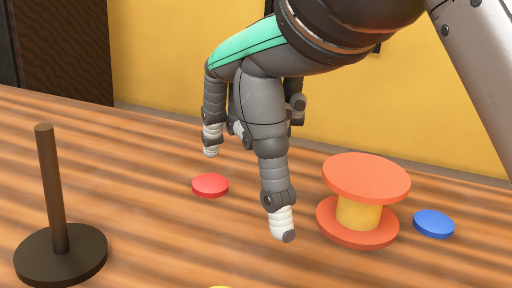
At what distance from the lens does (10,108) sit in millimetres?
797

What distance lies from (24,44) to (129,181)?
1260mm

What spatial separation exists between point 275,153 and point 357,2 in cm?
11.2

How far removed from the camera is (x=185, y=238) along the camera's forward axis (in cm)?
54.1

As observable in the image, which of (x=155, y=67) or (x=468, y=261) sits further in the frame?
(x=155, y=67)

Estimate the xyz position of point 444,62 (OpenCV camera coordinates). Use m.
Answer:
(0.842, -0.364, 2.171)

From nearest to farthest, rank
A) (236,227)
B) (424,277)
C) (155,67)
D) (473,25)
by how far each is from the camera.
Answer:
(473,25) → (424,277) → (236,227) → (155,67)

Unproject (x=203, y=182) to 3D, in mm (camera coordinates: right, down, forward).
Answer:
(-67, 49, 622)

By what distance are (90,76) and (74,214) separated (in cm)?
161.9

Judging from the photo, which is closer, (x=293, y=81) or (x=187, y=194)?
(x=293, y=81)

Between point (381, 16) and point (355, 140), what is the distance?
2297 millimetres

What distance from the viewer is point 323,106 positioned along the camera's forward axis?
243.5cm

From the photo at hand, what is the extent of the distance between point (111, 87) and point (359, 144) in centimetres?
124.0

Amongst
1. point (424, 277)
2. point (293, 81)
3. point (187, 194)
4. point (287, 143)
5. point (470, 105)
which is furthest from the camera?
point (470, 105)

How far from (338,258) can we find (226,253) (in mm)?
122

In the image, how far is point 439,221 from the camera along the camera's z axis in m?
0.58

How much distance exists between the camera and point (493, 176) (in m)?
2.33

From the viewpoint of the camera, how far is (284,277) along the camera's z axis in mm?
498

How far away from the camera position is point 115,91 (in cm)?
277.6

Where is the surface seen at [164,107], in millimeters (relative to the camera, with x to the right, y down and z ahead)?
(-513, -204, 2723)

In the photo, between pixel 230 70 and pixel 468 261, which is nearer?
pixel 230 70

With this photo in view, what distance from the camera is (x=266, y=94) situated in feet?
0.92

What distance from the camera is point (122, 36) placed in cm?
260.6
